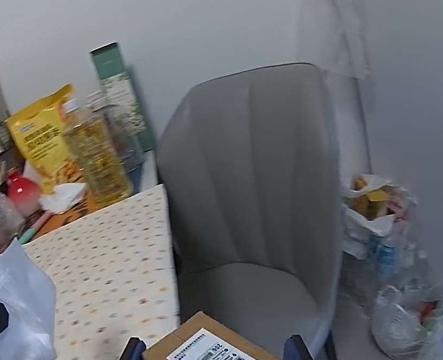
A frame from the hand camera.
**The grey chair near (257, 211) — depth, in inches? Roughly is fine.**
30 inches

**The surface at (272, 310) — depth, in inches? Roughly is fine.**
26 inches

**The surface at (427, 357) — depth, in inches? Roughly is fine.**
28 inches

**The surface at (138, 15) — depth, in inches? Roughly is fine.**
36 inches

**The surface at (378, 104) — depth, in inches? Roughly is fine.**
39 inches

